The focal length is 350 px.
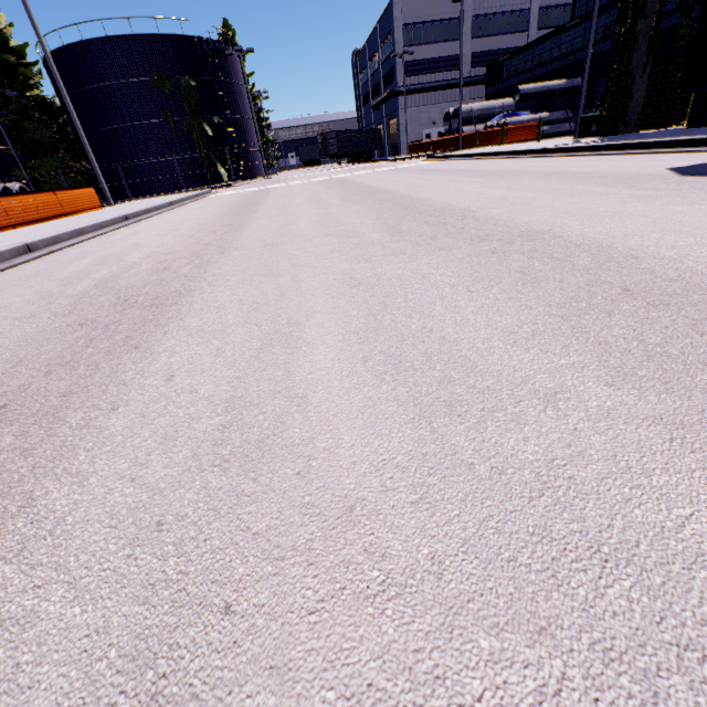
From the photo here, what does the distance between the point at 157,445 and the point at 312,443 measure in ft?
2.23

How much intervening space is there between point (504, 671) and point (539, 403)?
3.06 feet

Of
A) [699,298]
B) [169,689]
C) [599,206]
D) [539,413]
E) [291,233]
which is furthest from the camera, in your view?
[291,233]

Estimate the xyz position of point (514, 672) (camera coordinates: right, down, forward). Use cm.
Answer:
(33, 65, 72)

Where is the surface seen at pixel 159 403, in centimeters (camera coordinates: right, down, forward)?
(-98, 25, 179)

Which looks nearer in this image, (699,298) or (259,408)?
(259,408)

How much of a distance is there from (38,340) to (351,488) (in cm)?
309

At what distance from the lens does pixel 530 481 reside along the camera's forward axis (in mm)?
1111

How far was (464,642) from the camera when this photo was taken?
2.55ft

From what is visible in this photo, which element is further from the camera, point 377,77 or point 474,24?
point 377,77

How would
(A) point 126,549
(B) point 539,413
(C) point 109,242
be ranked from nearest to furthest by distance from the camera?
(A) point 126,549 → (B) point 539,413 → (C) point 109,242

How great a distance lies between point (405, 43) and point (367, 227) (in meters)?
48.6

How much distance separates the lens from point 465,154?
19.7m

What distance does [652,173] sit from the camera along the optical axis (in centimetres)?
626

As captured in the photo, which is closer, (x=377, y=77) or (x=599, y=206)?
(x=599, y=206)

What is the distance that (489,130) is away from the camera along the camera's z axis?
27.6 m

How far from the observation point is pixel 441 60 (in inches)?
1628

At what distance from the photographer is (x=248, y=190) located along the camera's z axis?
21328 mm

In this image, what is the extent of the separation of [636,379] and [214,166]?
4277cm

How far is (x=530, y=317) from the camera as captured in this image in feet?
6.82

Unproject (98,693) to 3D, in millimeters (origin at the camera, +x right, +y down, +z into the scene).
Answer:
(-564, 753, 783)

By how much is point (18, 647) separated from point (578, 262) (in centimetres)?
355

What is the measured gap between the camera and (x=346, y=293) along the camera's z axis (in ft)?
9.43
